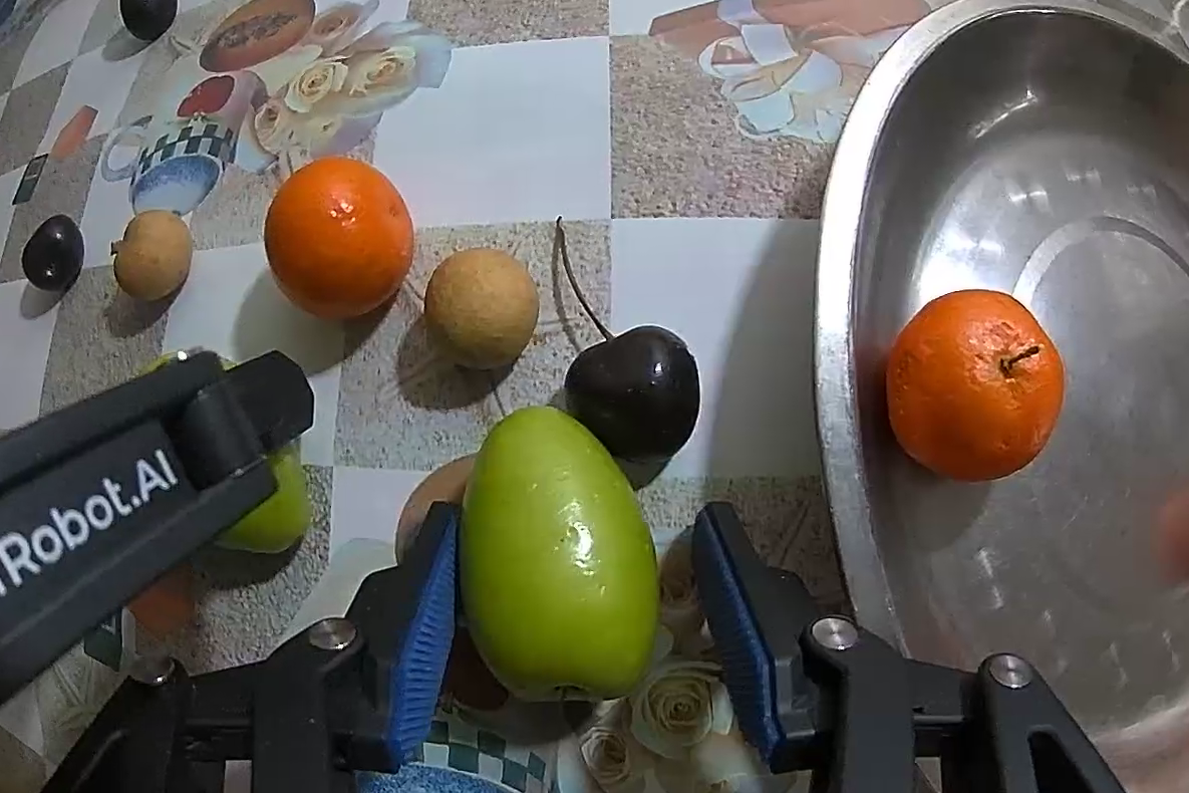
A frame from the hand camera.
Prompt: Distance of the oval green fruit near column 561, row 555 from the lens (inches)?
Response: 3.9 inches

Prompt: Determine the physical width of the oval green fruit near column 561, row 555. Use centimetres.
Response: 3.5 centimetres

